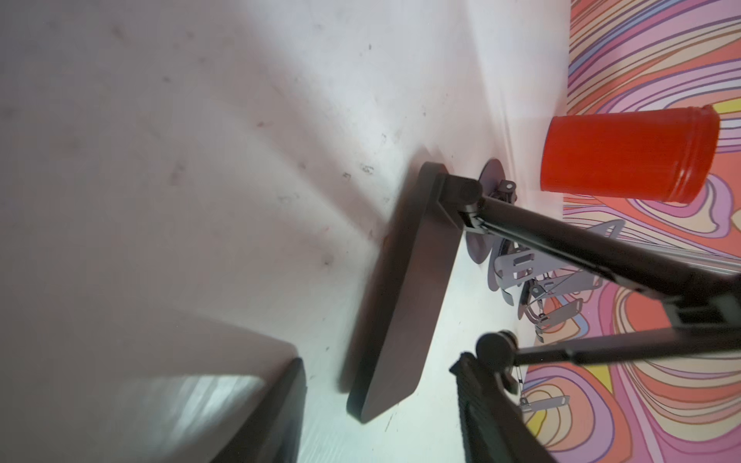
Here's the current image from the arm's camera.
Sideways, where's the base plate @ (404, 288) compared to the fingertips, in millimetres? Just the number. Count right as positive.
15
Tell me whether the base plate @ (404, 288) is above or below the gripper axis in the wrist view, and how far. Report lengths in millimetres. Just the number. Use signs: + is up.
10
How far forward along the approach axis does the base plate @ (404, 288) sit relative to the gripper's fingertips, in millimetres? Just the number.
33
